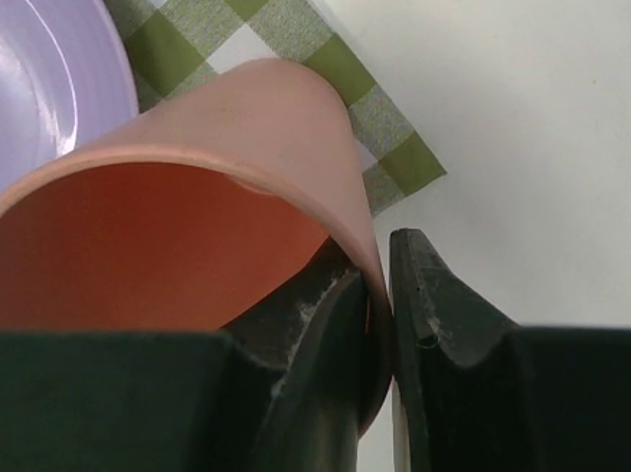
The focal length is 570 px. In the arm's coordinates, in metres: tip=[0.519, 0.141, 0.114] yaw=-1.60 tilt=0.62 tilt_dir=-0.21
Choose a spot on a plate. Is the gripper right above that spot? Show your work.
Plate: pixel (32, 78)
Spot straight below the gripper: (378, 237)
Gap right in the image ≈ -0.122 m
Gap up in the image ≈ 0.034 m
Image right, in the arm's axes = (cos(yaw), sin(yaw)) = (cos(-1.60), sin(-1.60)) = (-0.029, -1.000)
Image up, in the arm's axes = (-sin(yaw), cos(yaw)) = (1.000, -0.029)
Move = gap right × image right + gap up × image up = -0.122 × (-0.029, -1.000) + 0.034 × (1.000, -0.029) = (0.038, 0.121) m
Target = tip + move = (0.519, 0.141) + (0.038, 0.121) = (0.557, 0.262) m
Length of the move = √(0.038² + 0.121²) = 0.127 m
Lined up (within 0.02 m)? 0.127 ≥ 0.02, so no
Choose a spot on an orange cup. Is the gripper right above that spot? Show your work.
Orange cup: pixel (179, 218)
Spot straight below the gripper: (378, 237)
Gap right in the image ≈ -0.061 m
Gap up in the image ≈ -0.008 m (measured parallel to the ground, though from here the point appears above the landing spot)
Image right, in the arm's axes = (cos(yaw), sin(yaw)) = (cos(-1.60), sin(-1.60)) = (-0.029, -1.000)
Image up, in the arm's axes = (-sin(yaw), cos(yaw)) = (1.000, -0.029)
Move = gap right × image right + gap up × image up = -0.061 × (-0.029, -1.000) + (-0.008) × (1.000, -0.029) = (-0.006, 0.061) m
Target = tip + move = (0.519, 0.141) + (-0.006, 0.061) = (0.513, 0.202) m
Length of the move = √((-0.006)² + 0.061²) = 0.061 m
Lined up (within 0.02 m)? 0.061 ≥ 0.02, so no
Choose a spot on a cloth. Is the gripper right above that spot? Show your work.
Cloth: pixel (200, 5)
Spot straight below the gripper: (378, 237)
Gap right in the image ≈ -0.058 m
Gap up in the image ≈ 0.061 m
Image right, in the arm's axes = (cos(yaw), sin(yaw)) = (cos(-1.60), sin(-1.60)) = (-0.029, -1.000)
Image up, in the arm's axes = (-sin(yaw), cos(yaw)) = (1.000, -0.029)
Move = gap right × image right + gap up × image up = -0.058 × (-0.029, -1.000) + 0.061 × (1.000, -0.029) = (0.063, 0.056) m
Target = tip + move = (0.519, 0.141) + (0.063, 0.056) = (0.582, 0.197) m
Length of the move = √(0.063² + 0.056²) = 0.084 m
Lined up (within 0.02 m)? 0.084 ≥ 0.02, so no
